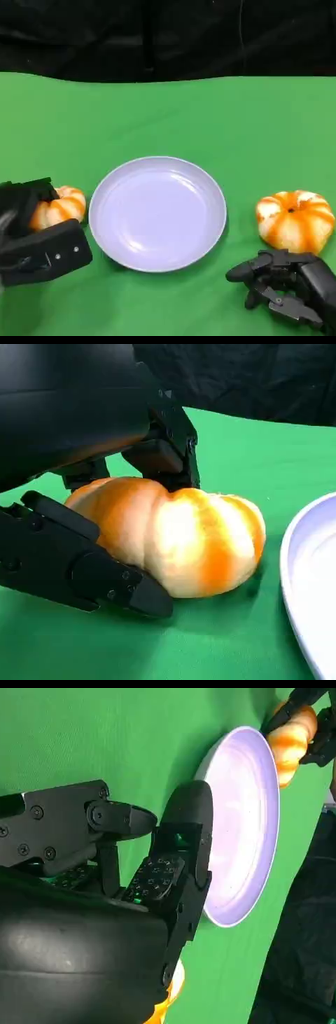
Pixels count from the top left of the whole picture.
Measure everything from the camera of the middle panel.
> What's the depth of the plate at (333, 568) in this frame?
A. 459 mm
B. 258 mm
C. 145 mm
C. 145 mm
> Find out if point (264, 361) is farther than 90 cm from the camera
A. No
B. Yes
A. No
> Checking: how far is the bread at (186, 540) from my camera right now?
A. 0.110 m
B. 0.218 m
A. 0.110 m
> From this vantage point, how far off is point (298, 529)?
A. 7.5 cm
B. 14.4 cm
B. 14.4 cm
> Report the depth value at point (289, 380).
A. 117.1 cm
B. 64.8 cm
B. 64.8 cm
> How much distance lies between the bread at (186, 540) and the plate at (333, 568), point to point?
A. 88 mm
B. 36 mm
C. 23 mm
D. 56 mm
A. 88 mm
